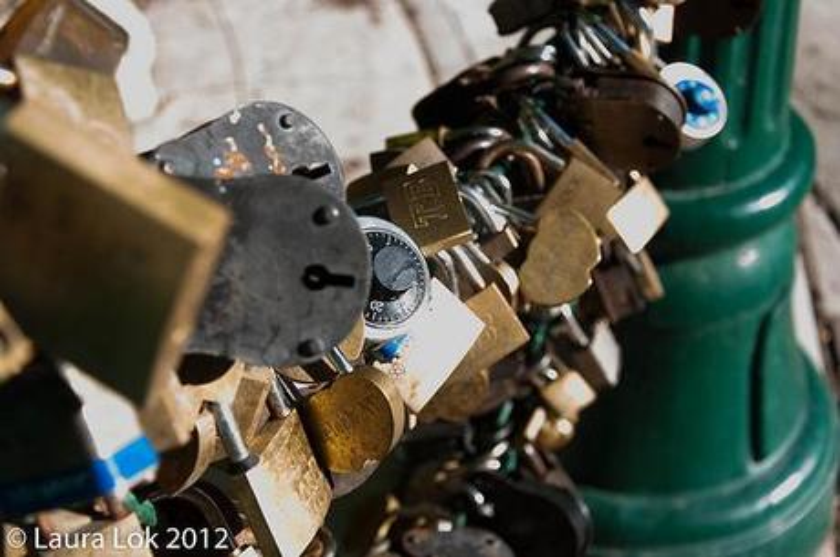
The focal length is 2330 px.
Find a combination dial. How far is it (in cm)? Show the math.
Pixel: (393, 280)
Edges: (391, 223), (395, 335)
Size in the image = √((395 - 391)² + (335 - 223)²) = 112 px
True size ≈ 4.2 cm
Depth = focal length × true size / size in the image = 2330 × 4.2 / 112 = 87.4 cm
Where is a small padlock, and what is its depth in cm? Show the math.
Pixel: (355, 420)
Edges: (324, 461), (389, 378)
Size in the image = √((389 - 324)² + (461 - 378)²) = 105 px
True size ≈ 3.9 cm
Depth = focal length × true size / size in the image = 2330 × 3.9 / 105 = 86.5 cm
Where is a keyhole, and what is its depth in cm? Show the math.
Pixel: (325, 278)
Edges: (304, 276), (355, 282)
Size in the image = √((355 - 304)² + (282 - 276)²) = 51 px
True size ≈ 1.6 cm
Depth = focal length × true size / size in the image = 2330 × 1.6 / 51 = 73.1 cm
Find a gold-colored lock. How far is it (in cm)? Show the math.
Pixel: (433, 347)
Edges: (406, 404), (459, 300)
Size in the image = √((459 - 406)² + (404 - 300)²) = 117 px
True size ≈ 4.6 cm
Depth = focal length × true size / size in the image = 2330 × 4.6 / 117 = 91.6 cm
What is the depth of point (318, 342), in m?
0.739
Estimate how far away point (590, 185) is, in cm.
101.6
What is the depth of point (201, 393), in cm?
78.5
